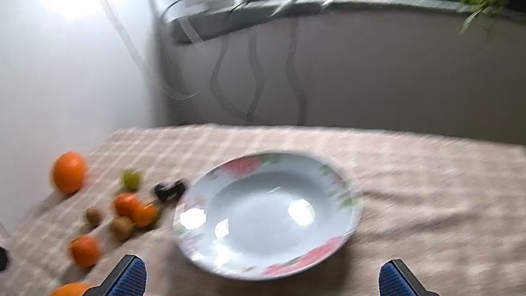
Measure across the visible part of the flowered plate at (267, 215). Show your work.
Physical span ≈ 17.7 cm
Edge pixels: (175, 233), (359, 198)
Span in pixels = √((359 − 175)² + (233 − 198)²) = 187 px
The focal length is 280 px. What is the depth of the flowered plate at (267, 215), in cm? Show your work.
Depth = focal length × physical span / span in pixels = 280 × 17.7 / 187 = 26.5 cm
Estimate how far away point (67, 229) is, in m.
0.329
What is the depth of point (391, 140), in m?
0.375
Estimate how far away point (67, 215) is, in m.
0.354
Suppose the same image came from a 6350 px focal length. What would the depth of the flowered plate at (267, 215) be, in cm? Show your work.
Depth = focal length × physical span / span in pixels = 6350 × 17.7 / 187 = 601.0 cm
